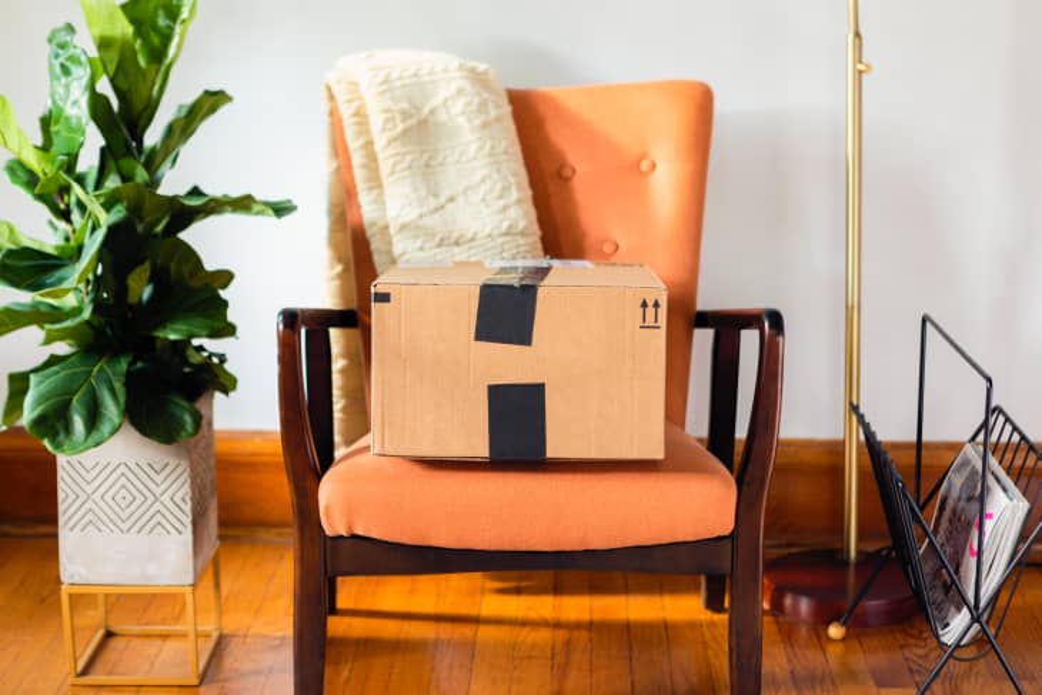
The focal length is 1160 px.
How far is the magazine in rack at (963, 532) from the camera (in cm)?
172.0
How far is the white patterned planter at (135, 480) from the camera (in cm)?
172.0
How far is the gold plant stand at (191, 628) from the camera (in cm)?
177.1
